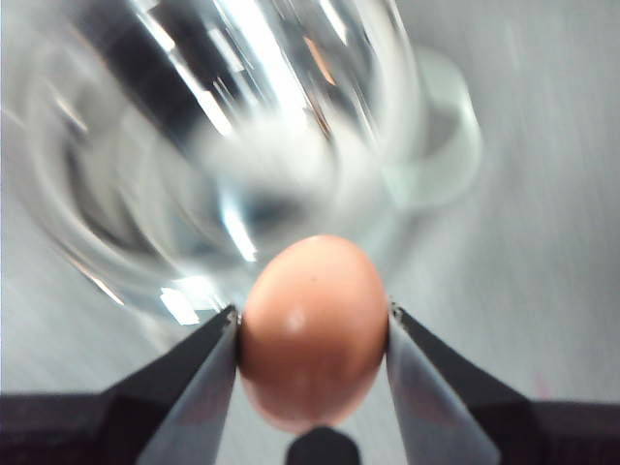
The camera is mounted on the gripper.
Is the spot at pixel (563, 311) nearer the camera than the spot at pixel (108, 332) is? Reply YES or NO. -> YES.
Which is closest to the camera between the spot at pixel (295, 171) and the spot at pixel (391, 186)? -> The spot at pixel (391, 186).
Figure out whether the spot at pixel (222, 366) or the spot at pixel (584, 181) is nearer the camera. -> The spot at pixel (222, 366).
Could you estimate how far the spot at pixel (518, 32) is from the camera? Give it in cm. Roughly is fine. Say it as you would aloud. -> Thirty-eight centimetres.
